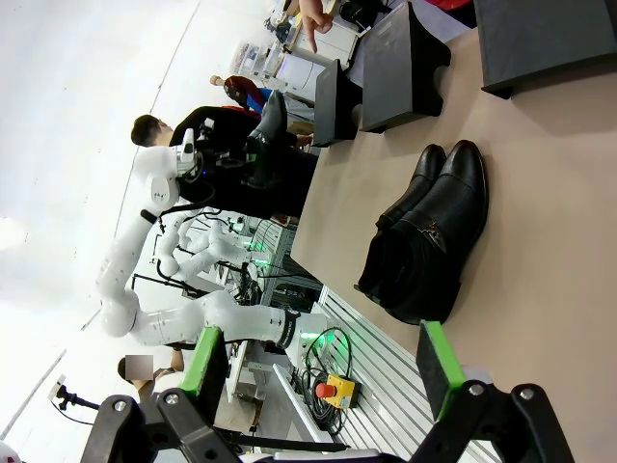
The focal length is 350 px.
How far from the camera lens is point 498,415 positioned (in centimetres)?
8.4

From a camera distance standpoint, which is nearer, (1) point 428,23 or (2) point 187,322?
(2) point 187,322

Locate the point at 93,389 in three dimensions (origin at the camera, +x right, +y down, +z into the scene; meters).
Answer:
(-1.930, 1.347, 2.487)

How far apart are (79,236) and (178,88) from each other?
7.436ft

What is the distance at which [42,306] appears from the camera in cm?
361.2

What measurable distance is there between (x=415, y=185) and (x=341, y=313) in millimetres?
631

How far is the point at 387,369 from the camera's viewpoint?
0.767 m

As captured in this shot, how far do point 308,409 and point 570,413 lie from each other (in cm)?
90.2

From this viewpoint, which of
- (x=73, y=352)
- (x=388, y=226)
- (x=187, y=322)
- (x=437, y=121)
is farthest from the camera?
(x=73, y=352)

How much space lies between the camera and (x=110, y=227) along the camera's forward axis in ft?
12.855

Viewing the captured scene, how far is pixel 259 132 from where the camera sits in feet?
3.063

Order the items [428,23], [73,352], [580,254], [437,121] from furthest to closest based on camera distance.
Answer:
[73,352] → [428,23] → [437,121] → [580,254]

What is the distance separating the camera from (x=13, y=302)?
336.3 cm

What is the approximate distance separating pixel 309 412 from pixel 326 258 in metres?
0.495

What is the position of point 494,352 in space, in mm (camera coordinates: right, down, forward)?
(218, 135, 358)

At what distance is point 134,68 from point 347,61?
2623 millimetres

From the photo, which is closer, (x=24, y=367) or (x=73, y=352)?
(x=24, y=367)

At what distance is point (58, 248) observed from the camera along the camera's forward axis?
3.686 meters

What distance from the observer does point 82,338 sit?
10.716 feet

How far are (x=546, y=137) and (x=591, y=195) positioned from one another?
4.27 inches

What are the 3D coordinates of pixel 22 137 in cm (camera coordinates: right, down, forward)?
(-363.3, -127.4, 320.8)

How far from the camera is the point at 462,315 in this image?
429 mm

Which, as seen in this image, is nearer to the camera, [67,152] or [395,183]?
[395,183]
